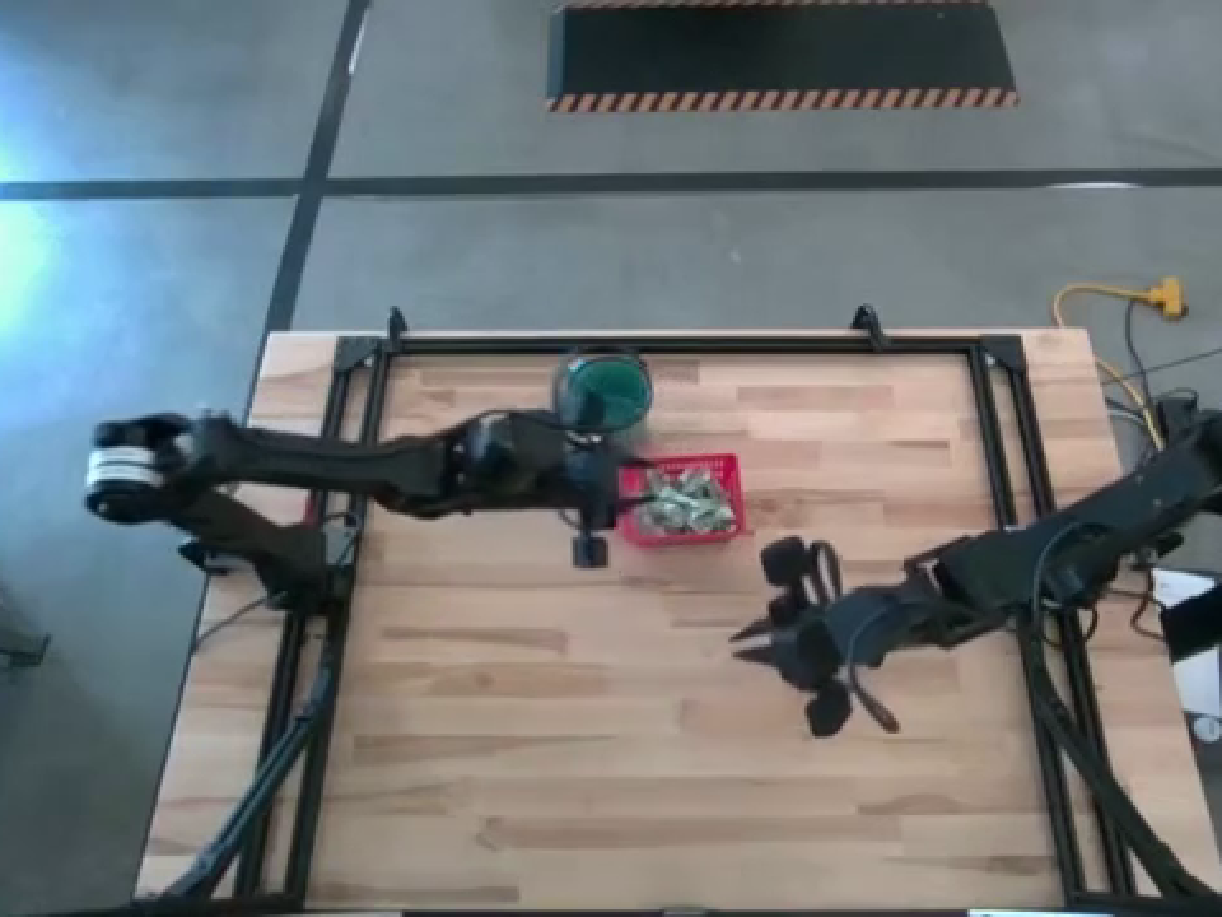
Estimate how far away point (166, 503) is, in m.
0.68
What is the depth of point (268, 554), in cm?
85.3
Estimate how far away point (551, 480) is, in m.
0.81
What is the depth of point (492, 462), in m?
0.75
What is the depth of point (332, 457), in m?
0.72
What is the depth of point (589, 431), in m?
0.87
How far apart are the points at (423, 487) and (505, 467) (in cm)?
8.0
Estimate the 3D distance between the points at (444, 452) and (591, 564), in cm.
18.7
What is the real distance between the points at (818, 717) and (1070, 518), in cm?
28.5
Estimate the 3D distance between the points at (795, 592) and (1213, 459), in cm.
37.7
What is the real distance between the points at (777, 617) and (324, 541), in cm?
52.8
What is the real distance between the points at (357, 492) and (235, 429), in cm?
11.7
